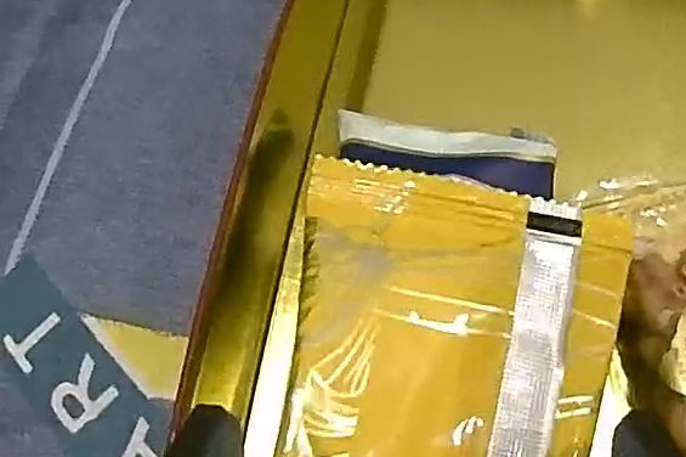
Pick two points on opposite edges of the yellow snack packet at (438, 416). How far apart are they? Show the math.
Physical size: about 5.9 cm
Endpoints: (291, 389), (589, 444)
Apparent size = sqrt((589 - 291)^2 + (444 - 389)^2) = 303 px
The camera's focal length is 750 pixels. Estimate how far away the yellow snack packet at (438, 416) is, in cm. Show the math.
Distance from the camera = focal length * physical size / apparent size = 750 * 5.9 / 303 = 14.6 cm
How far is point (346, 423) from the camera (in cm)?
13.5
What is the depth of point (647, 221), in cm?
18.6
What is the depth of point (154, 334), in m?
0.185
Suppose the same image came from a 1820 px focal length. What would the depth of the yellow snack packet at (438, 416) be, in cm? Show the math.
Distance from the camera = focal length * physical size / apparent size = 1820 * 5.9 / 303 = 35.4 cm
